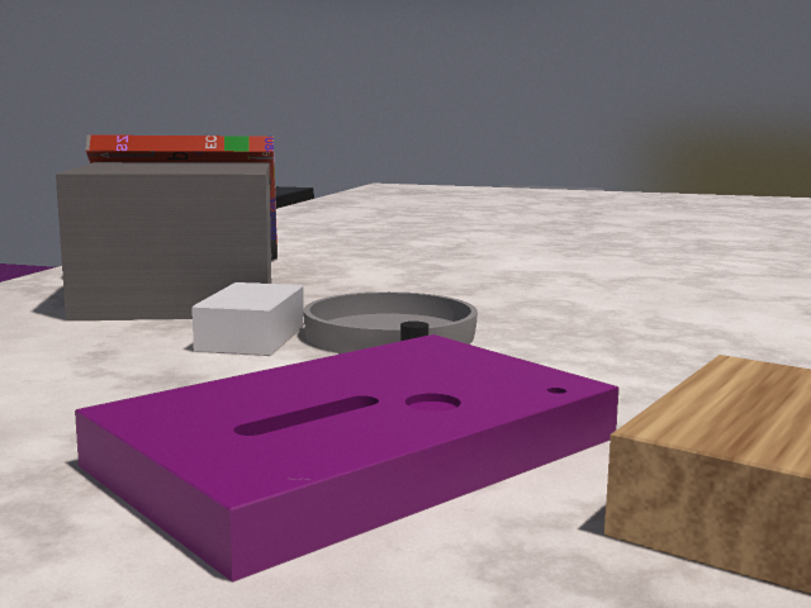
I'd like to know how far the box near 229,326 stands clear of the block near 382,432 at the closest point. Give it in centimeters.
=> 7.7
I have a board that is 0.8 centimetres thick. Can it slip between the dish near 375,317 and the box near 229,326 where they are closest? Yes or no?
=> No
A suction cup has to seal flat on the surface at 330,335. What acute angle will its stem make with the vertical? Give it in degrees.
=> 85
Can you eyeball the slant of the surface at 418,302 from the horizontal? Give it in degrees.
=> 86
